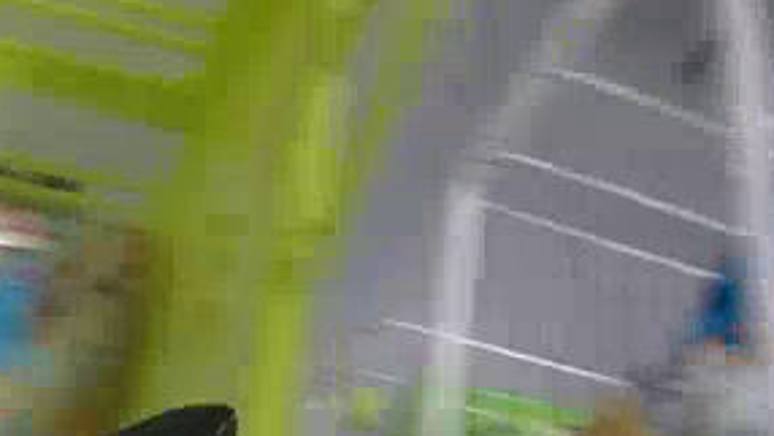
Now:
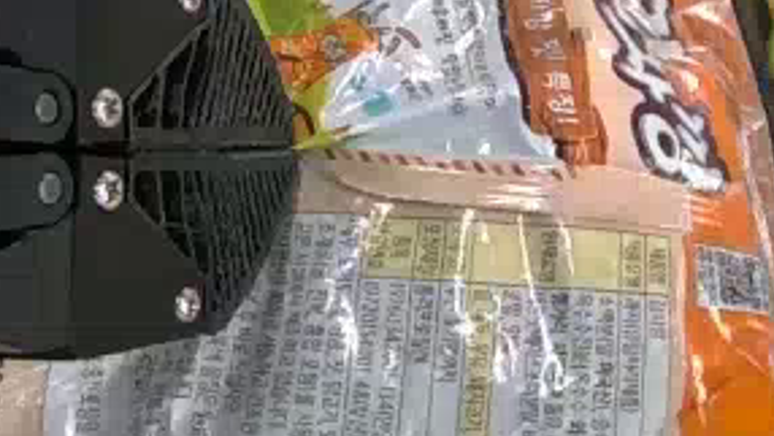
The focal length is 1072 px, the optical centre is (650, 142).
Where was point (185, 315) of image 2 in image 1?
on the gripper
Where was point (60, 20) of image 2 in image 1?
moved
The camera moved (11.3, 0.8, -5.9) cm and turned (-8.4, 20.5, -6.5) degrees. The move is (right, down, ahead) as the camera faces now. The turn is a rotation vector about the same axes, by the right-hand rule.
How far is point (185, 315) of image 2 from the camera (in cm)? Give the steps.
In image 1: it moves with the camera, so can't triangulate
Depth by eye: about 14.4 cm
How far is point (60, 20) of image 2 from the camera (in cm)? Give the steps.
In image 1: it moved, so can't triangulate
Depth by eye: about 12.1 cm
